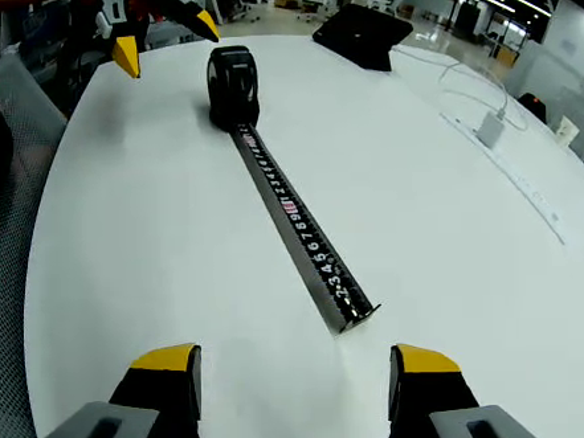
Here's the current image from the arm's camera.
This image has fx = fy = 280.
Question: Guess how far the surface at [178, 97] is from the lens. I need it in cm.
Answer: 34.8 cm.

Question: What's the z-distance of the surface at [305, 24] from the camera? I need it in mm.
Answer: 3412 mm.

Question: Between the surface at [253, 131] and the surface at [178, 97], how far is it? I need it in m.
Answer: 0.157 m.

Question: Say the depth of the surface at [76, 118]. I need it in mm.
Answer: 308 mm.

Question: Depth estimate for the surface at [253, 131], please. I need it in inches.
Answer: 11.3 in.

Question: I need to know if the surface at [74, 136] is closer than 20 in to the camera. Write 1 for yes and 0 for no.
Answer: 1

